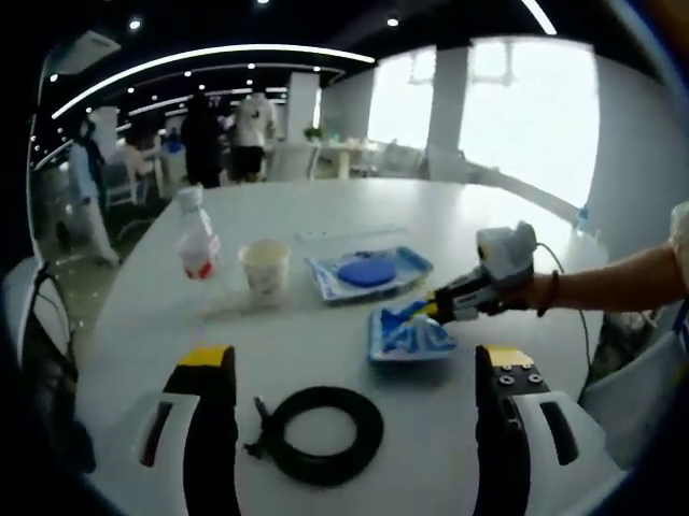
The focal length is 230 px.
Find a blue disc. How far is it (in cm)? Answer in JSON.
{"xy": [367, 273], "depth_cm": 38.2}
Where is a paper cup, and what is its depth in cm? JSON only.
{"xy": [269, 289], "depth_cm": 28.7}
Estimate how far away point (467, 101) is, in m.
2.125
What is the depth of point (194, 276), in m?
0.238
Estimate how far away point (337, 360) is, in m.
0.244
